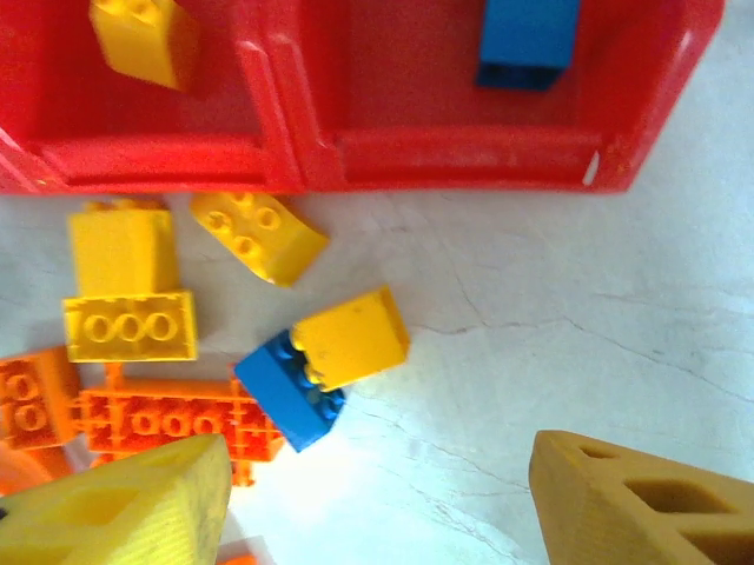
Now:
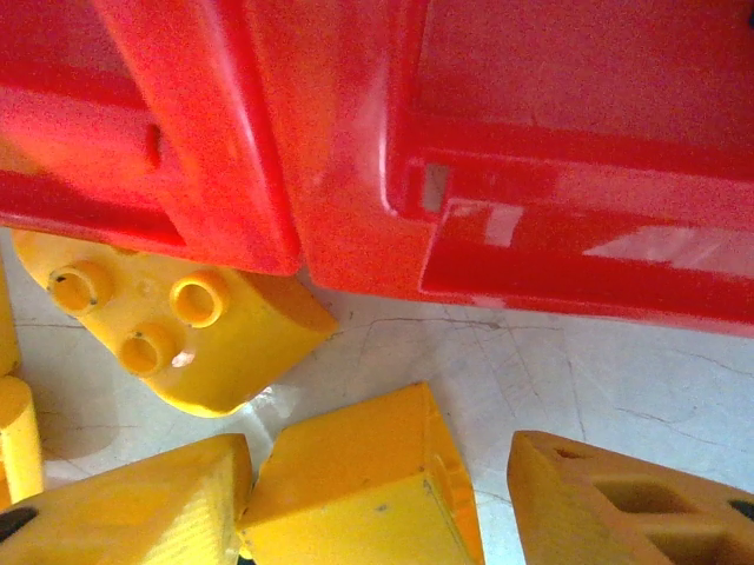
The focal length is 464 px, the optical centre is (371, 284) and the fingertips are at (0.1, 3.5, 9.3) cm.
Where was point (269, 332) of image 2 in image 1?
[299, 233]
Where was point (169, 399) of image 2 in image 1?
[256, 269]
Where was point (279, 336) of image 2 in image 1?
[304, 236]
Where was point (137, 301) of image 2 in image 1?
[243, 222]
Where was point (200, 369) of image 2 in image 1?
[270, 252]
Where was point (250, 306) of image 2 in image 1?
[290, 221]
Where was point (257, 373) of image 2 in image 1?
[294, 257]
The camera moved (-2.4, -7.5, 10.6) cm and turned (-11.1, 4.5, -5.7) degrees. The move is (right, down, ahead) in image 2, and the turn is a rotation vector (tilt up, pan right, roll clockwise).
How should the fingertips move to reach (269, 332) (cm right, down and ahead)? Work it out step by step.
In image 1: (299, 233)
Lens distortion: small
With the camera's turn undone = (299, 233) rotated by (11.1, -4.5, 5.7) degrees = (268, 128)
Parallax in y = 128 - 332 = -204 px
Pixels from centre = 128 - 284 = -156 px
Depth = (focal length * move down - pixels from centre * move ahead) / parallax = (464 * (-7.5) - (-156) * 10.6) / (-204) = (-3480 - (-1653.6)) / (-204) = -1826.4 / (-204) = 9.0 cm
Right of the camera = (x - centre x) * depth / focal length = (269 - 371) * 9.0 / 464 = -2.0 cm
Down from the camera = (y - centre y) * depth / focal length = (332 - 284) * 9.0 / 464 = 0.9 cm
Offset = (right, down, depth) - fingertips = (-2.0, 0.9, 9.0) - (0.1, 3.5, 9.3) = (-2.1, -2.6, -0.3) cm
Would the fingertips close on that exact spot? no
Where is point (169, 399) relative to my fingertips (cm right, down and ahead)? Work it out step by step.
In image 1: (256, 269)
Lens distortion: small
With the camera's turn undone = (256, 269) rotated by (11.1, -4.5, 5.7) degrees = (219, 162)
Parallax in y = 162 - 399 = -237 px
Pixels from centre = 162 - 284 = -122 px
Depth = (focal length * move down - pixels from centre * move ahead) / parallax = (464 * (-7.5) - (-122) * 10.6) / (-237) = (-3480 - (-1293.2)) / (-237) = -2186.8 / (-237) = 9.2 cm
Right of the camera = (x - centre x) * depth / focal length = (169 - 371) * 9.2 / 464 = -4.0 cm
Down from the camera = (y - centre y) * depth / focal length = (399 - 284) * 9.2 / 464 = 2.3 cm
Offset = (right, down, depth) - fingertips = (-4.0, 2.3, 9.2) - (0.1, 3.5, 9.3) = (-4.1, -1.2, -0.1) cm
Would the fingertips close on that exact spot? maybe
